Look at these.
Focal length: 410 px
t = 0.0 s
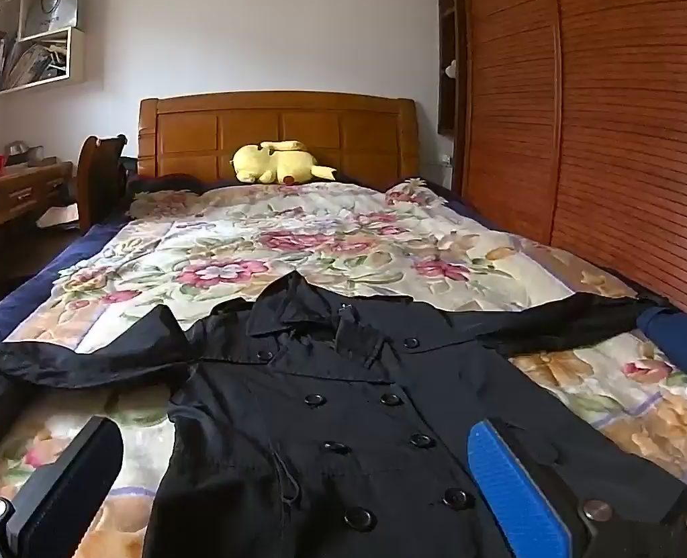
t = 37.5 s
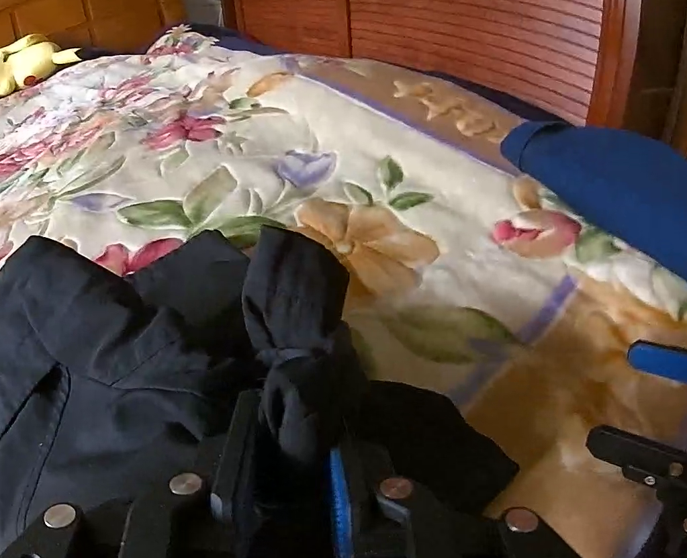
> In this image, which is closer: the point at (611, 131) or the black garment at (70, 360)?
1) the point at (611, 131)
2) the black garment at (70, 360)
2
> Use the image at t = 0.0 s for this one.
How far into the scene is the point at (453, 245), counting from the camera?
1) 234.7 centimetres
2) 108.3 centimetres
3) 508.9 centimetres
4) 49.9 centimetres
2
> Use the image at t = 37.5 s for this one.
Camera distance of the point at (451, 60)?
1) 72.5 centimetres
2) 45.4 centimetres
1
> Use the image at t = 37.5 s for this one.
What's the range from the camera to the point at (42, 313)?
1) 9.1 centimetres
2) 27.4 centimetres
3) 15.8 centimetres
3
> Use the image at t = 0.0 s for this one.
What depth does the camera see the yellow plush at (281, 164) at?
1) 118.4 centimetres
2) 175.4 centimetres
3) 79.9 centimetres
2
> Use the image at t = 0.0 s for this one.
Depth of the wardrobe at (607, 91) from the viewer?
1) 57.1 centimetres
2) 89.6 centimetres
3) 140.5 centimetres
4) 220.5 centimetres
2
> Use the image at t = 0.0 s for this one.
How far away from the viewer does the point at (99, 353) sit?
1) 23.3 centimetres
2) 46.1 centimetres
2
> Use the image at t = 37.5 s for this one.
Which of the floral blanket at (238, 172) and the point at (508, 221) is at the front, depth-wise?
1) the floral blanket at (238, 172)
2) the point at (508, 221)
2
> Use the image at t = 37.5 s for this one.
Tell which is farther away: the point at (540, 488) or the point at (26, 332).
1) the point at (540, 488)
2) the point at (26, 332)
1
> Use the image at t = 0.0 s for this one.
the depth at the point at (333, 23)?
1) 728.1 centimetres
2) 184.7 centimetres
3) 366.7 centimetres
2
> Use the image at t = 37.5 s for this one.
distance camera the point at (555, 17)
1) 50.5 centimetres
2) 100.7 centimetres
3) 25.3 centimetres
1
